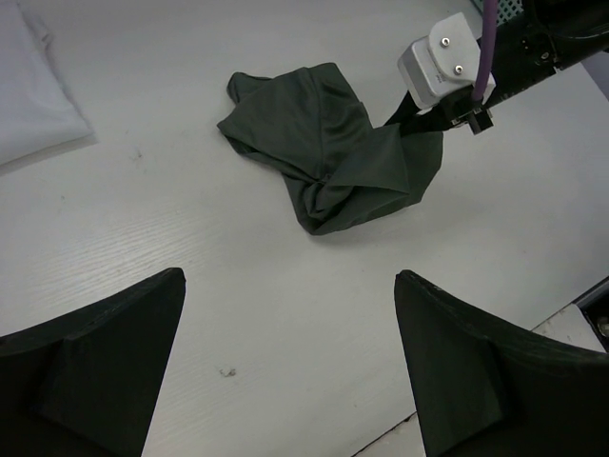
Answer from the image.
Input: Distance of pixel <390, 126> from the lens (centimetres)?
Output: The depth is 38.1 centimetres.
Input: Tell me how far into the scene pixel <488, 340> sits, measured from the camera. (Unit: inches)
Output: Estimated at 3.1 inches.
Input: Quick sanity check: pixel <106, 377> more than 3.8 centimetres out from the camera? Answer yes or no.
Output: yes
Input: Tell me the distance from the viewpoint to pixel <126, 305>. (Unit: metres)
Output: Close to 0.103 metres.
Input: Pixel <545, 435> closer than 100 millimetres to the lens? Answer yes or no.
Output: yes
